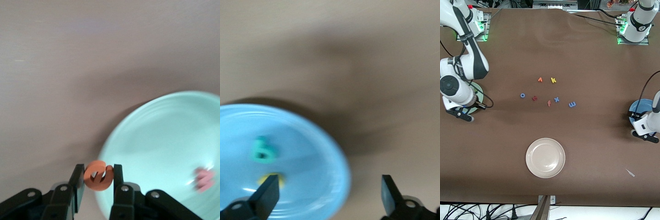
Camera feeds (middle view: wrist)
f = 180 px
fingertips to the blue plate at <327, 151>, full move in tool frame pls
6 millimeters left, 14 millimeters up, 36 millimeters forward.
